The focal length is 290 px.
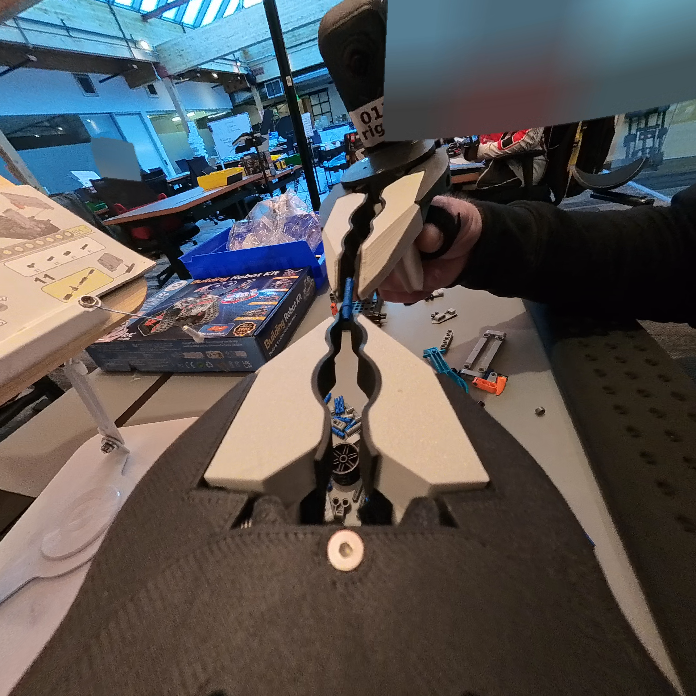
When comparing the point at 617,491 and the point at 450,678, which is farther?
the point at 617,491

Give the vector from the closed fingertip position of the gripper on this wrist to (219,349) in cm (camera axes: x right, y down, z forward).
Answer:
(-17.4, 1.8, 24.4)

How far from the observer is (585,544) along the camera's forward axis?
0.053 meters

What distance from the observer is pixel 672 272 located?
0.285 meters

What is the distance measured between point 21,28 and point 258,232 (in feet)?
26.121

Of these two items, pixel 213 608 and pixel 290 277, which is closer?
pixel 213 608

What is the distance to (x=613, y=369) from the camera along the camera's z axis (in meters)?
0.272

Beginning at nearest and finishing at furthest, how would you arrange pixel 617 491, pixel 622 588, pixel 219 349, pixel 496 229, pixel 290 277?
pixel 622 588, pixel 617 491, pixel 496 229, pixel 219 349, pixel 290 277

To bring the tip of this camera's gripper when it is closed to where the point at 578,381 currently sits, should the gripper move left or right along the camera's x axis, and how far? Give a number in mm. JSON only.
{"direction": "right", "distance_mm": 215}

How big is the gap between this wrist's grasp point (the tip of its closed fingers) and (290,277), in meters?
0.387

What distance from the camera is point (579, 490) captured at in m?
0.217

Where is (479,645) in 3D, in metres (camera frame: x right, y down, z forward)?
(0.018, 0.040, 0.040)

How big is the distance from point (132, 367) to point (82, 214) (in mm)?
3759

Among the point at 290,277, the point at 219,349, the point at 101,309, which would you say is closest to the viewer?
the point at 101,309

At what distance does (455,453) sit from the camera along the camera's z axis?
7.0cm

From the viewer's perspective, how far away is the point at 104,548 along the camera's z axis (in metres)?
0.053

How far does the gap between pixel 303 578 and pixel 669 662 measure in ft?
0.768

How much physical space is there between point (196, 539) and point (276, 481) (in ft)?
0.056

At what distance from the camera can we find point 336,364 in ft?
1.271

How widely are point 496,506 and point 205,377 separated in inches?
17.07

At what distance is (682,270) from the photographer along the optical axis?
283mm

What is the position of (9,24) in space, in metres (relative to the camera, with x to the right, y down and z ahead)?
(-5.261, -5.019, 4.535)

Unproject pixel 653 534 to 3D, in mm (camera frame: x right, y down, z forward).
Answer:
(184, 112, 176)

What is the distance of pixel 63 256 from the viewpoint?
0.246 metres

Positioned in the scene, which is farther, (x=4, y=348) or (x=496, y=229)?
(x=496, y=229)

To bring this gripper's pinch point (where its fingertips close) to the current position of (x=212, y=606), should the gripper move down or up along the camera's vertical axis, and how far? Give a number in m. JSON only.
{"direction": "down", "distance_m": 0.054}

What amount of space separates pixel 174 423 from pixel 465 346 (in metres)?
0.370
